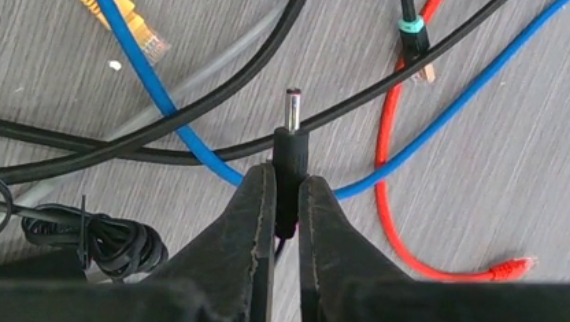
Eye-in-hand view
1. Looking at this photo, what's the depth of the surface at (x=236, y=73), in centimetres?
The depth of the surface at (x=236, y=73) is 27.2 centimetres.
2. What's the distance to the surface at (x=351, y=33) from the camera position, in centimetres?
The surface at (x=351, y=33) appears at a camera distance of 30.0 centimetres.
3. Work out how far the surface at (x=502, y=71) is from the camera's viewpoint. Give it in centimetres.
Looking through the camera, the surface at (x=502, y=71) is about 37.7 centimetres away.
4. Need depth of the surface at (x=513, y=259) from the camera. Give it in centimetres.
From the viewpoint of this photo, the surface at (x=513, y=259) is 46.9 centimetres away.
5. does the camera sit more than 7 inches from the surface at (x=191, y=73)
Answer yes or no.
yes
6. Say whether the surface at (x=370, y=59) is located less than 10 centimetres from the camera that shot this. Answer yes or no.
no
